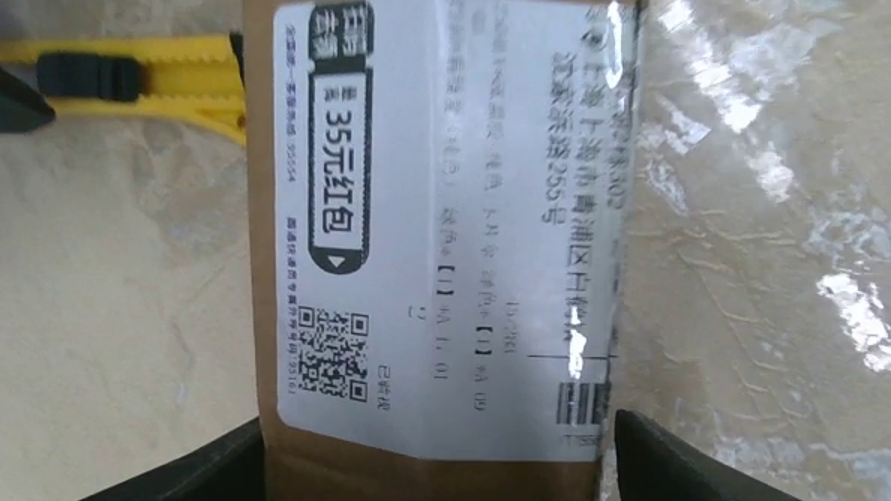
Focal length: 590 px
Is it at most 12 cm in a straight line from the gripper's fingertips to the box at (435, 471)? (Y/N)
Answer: Y
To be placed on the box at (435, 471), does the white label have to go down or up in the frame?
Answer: down
